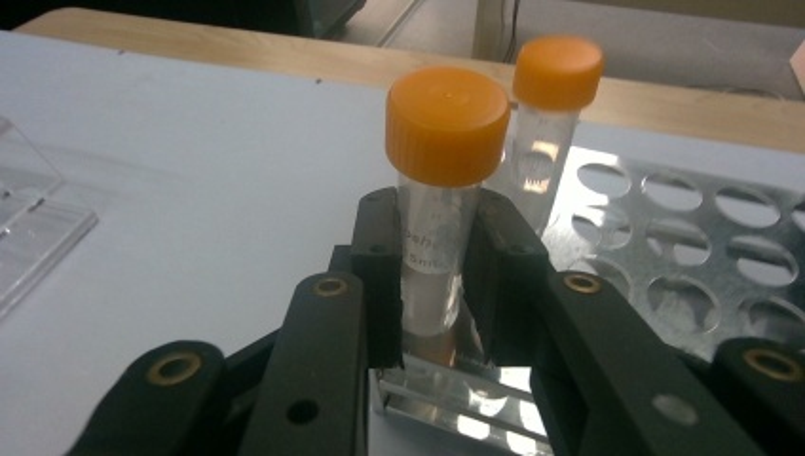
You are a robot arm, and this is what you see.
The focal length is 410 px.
[request] If the orange cap at (561, 59) were pushed to the right in the image, would it end up nearer the photo's centre?
[reply] no
[request] Flicking between left and right images of a stereo camera here, which would appear to jump less: the orange-capped tube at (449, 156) or the orange cap at (561, 59)?
[reply] the orange cap
[request] If a pan meant to centre the orange cap at (561, 59) went the wrong way, which edge of the view would the orange cap at (561, 59) drift toward, right or left?
[reply] right
[request] Suppose you skip the orange-capped tube except when it is farther from the camera than the orange cap at (561, 59). Do you skip the orange-capped tube?
[reply] yes
